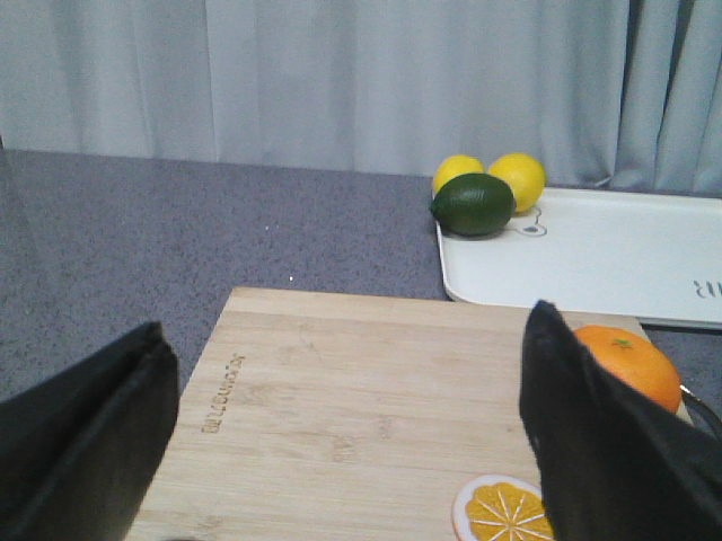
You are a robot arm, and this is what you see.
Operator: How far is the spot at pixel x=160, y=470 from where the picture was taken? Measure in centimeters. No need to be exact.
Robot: Roughly 30 cm from the viewpoint.
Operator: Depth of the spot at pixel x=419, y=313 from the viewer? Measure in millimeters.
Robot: Roughly 440 mm.
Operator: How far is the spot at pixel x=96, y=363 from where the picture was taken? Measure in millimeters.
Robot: About 83 mm from the camera.
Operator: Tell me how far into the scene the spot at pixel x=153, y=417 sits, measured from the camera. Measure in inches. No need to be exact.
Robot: Approximately 4 in.
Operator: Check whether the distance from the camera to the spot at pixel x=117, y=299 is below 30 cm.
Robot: no
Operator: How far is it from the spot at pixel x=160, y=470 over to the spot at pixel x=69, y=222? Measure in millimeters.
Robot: That's roughly 372 mm.
